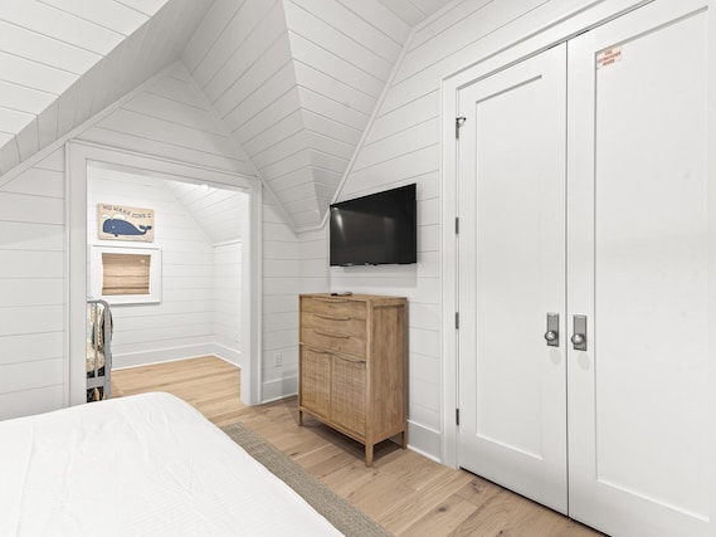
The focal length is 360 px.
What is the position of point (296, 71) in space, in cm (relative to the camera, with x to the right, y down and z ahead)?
(-39, -123, 225)

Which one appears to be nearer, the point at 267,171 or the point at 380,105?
the point at 380,105

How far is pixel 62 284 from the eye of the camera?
94.0 inches

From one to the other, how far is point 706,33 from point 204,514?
235 cm

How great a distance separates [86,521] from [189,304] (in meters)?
4.49

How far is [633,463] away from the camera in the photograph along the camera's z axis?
158 centimetres

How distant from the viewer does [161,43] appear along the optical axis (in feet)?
7.36

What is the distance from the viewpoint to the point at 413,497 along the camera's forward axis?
75.4 inches

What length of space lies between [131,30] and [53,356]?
2.06 m

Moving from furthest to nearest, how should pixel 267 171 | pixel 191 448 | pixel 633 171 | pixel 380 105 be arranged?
pixel 267 171
pixel 380 105
pixel 633 171
pixel 191 448

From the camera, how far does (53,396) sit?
2370 millimetres

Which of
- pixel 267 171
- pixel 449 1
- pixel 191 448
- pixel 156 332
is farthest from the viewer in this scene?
pixel 156 332

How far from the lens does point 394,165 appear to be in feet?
8.49

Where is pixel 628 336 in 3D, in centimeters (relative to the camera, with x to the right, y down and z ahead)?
(119, 30, 161)

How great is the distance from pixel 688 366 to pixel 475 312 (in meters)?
0.94

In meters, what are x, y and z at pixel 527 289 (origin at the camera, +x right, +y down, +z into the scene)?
(0.90, 0.11, 1.91)

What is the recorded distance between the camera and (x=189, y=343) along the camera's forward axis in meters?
4.95

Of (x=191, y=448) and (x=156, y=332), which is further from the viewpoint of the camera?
(x=156, y=332)

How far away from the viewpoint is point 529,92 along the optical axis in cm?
190

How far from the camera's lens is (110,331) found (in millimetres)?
2795

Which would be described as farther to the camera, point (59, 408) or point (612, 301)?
point (59, 408)

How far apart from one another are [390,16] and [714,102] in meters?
1.81

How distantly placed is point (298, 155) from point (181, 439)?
84.6 inches
